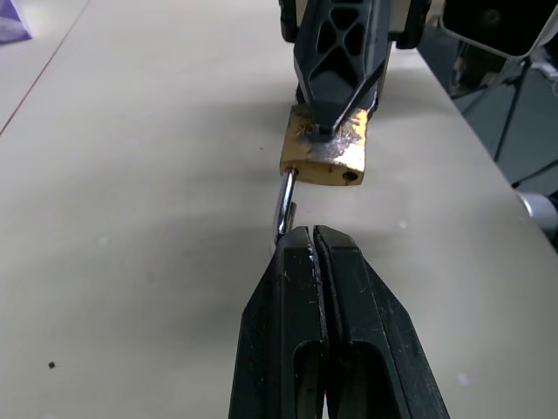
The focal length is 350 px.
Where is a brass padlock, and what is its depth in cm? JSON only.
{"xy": [323, 157], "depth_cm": 9.9}
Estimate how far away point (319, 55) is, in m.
0.100
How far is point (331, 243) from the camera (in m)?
0.082
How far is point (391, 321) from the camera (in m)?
0.064
